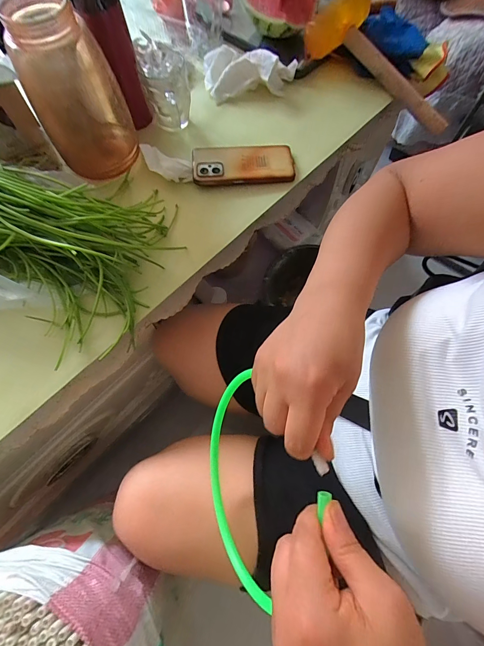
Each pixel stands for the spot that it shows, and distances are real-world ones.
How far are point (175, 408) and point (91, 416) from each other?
28.0 centimetres

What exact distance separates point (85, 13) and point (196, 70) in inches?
10.01

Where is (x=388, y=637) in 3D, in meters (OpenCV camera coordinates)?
(0.078, 0.168, 0.165)

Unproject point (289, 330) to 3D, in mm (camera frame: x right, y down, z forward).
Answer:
(38, 6, 244)

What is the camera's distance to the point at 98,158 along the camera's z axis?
1.638ft

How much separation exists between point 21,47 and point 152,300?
13.32 inches

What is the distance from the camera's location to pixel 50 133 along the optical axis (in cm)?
46.7

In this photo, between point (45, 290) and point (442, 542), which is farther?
point (45, 290)

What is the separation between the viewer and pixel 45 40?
36.1cm

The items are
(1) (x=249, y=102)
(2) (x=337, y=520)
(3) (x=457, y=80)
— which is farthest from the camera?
(3) (x=457, y=80)

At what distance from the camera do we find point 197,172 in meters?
0.494

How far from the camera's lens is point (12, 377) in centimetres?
39.7

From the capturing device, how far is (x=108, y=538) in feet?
1.342

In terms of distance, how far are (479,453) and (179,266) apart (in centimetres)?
38.8

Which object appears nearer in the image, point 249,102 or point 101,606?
point 101,606

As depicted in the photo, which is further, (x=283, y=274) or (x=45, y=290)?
(x=283, y=274)

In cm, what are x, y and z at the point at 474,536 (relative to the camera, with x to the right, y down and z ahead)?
(15.3, 14.0, 20.4)

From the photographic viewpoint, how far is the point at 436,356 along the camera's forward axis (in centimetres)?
25.6

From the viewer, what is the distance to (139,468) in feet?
1.312

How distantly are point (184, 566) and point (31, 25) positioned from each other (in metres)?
0.648

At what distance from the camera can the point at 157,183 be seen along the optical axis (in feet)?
1.640

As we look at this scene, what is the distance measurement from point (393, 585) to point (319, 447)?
83 mm

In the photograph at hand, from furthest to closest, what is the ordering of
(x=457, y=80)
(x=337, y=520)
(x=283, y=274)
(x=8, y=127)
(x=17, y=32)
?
(x=457, y=80) > (x=283, y=274) > (x=8, y=127) > (x=17, y=32) > (x=337, y=520)
